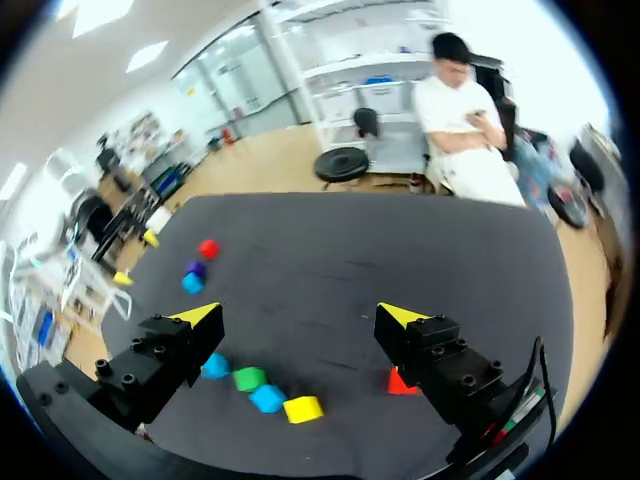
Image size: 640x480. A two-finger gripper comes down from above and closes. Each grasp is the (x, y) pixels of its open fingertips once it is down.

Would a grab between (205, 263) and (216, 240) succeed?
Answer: Yes

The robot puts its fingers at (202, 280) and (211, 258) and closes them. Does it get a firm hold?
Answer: No

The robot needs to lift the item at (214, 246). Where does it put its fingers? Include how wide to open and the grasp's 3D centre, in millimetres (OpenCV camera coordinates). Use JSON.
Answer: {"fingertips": [[202, 259], [219, 242]], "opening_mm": 59, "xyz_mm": [-228, 45, 473]}

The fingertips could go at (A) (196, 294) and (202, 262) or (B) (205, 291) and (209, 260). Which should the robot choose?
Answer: A

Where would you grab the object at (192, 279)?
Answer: [[187, 294], [206, 262]]

